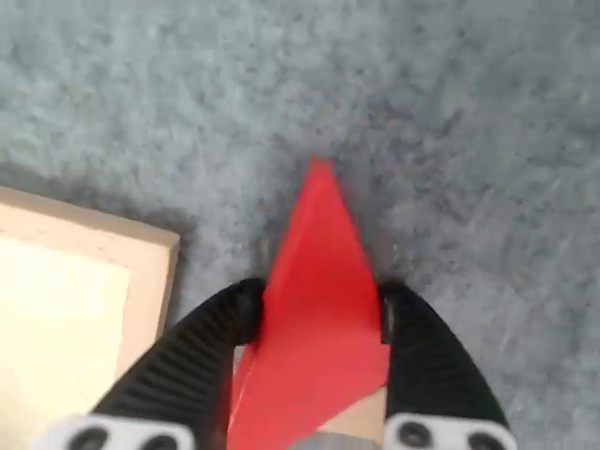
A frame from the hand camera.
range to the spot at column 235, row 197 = 106mm
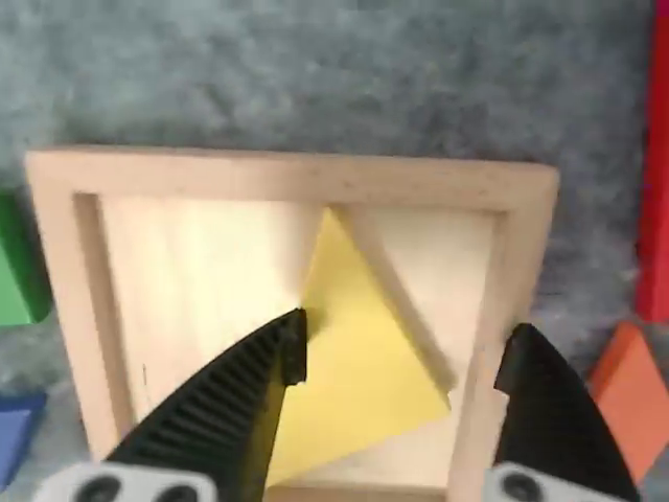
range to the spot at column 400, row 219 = 118mm
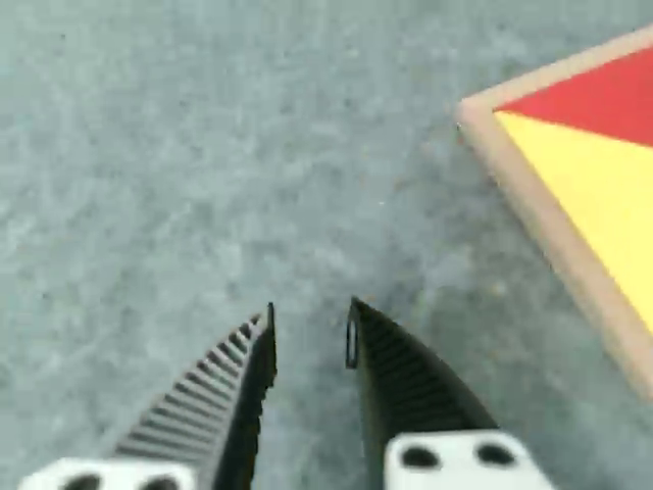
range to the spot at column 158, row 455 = 76mm
